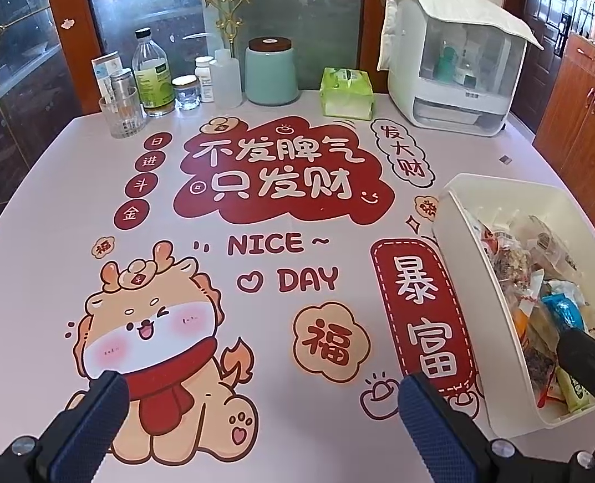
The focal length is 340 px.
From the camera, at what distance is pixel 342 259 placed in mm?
410

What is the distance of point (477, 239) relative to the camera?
0.33 metres

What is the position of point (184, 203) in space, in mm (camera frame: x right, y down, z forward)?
(-159, -57, 468)

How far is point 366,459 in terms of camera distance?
0.26 meters

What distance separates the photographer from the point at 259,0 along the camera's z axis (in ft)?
1.99

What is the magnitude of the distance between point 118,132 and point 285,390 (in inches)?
23.17

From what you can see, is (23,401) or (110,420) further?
(23,401)

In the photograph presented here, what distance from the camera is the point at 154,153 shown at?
0.56 meters

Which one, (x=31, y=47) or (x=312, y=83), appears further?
(x=31, y=47)

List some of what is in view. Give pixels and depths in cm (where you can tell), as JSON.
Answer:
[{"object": "glass", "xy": [122, 114]}, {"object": "cream plastic bin", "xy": [467, 249], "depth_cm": 34.5}, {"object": "white covered rack", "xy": [453, 66], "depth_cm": 55.0}, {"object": "mint canister", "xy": [271, 70], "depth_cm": 61.9}, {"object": "green tissue pack", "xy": [346, 92], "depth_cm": 61.2}]

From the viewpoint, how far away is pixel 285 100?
2.213ft

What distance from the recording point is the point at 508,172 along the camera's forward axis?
57.6cm

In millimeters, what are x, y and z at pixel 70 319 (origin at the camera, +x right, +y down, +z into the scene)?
(-268, 88, 332)

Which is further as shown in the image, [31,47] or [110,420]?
[31,47]

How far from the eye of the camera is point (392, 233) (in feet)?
1.45

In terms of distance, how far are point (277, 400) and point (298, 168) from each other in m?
0.35

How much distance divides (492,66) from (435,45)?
5.60 inches

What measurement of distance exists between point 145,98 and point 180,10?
0.22 meters
